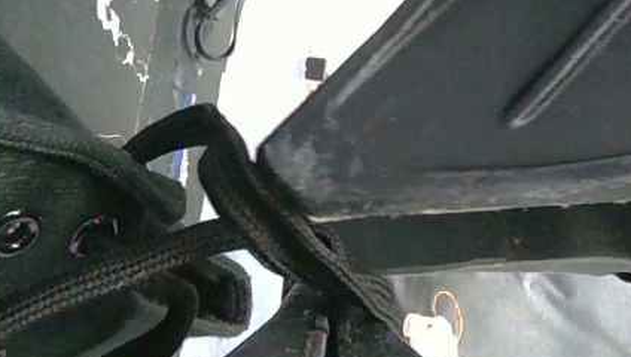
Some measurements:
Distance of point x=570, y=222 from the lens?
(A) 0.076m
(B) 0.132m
B

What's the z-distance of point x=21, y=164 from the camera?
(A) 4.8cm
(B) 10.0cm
B

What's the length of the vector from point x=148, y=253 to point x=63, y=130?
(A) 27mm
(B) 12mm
A

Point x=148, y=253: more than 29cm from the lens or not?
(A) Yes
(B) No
B

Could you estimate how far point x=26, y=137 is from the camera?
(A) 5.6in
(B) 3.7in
B

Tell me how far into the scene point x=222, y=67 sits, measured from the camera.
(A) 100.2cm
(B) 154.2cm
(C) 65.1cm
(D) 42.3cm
D

